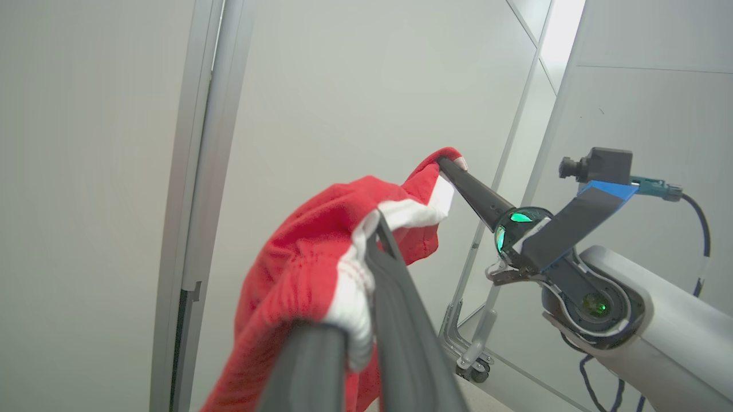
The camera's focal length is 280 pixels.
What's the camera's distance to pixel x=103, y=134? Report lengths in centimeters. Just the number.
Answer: 27.9
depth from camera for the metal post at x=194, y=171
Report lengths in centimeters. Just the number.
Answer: 34.9
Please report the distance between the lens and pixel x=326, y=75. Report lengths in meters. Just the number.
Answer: 0.432
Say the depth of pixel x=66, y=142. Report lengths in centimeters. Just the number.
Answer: 26.1
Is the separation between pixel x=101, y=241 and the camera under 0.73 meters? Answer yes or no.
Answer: Yes
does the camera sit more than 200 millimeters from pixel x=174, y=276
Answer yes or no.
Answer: Yes
